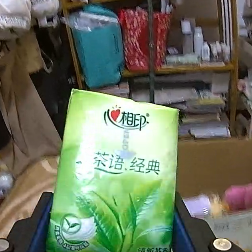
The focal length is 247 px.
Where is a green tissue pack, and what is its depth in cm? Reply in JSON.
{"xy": [114, 177], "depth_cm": 9.7}
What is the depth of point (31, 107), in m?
1.026
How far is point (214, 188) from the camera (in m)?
0.362
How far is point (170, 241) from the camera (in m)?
0.093
